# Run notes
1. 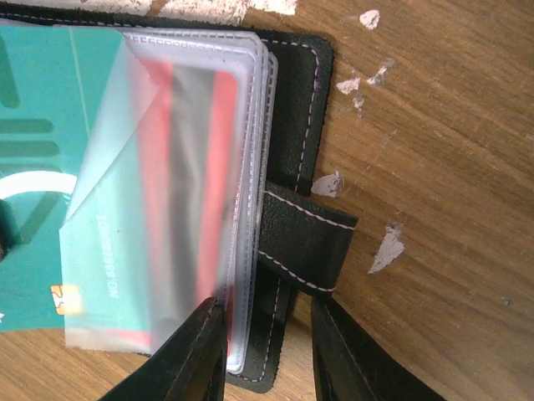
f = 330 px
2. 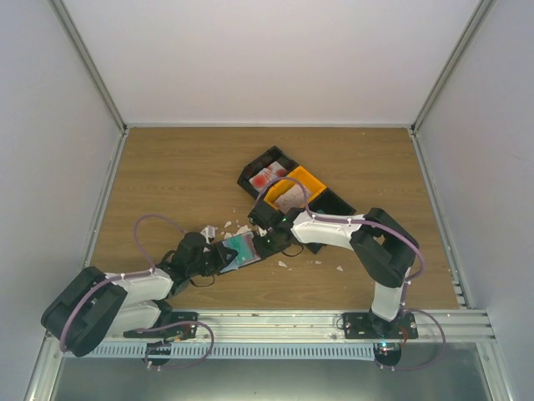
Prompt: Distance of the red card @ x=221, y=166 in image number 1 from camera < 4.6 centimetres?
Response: nope

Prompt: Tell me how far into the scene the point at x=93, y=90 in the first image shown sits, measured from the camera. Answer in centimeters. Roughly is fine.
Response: 8 centimetres

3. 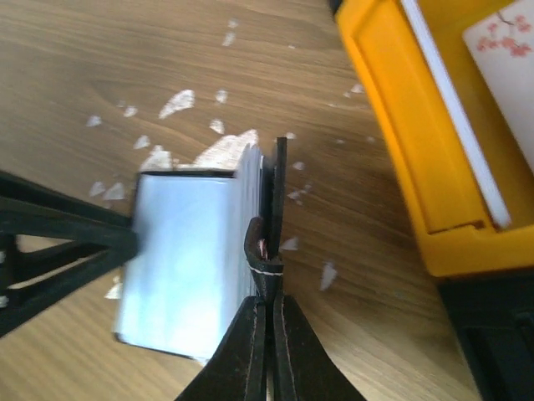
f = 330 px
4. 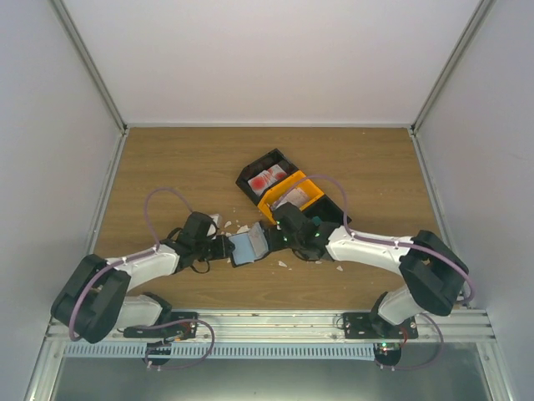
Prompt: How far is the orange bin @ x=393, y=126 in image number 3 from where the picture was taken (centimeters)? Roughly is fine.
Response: 13 centimetres

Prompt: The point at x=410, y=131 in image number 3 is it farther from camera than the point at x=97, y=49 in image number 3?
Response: nope

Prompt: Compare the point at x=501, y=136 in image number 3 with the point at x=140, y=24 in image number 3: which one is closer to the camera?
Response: the point at x=501, y=136 in image number 3

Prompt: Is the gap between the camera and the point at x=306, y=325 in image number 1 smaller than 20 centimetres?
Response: yep

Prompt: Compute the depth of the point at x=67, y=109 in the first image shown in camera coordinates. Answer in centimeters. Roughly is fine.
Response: 8 centimetres

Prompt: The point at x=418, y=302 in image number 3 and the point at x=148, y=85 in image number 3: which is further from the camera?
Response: the point at x=148, y=85 in image number 3

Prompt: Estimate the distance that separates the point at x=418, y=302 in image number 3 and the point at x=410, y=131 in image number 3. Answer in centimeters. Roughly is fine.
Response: 8 centimetres

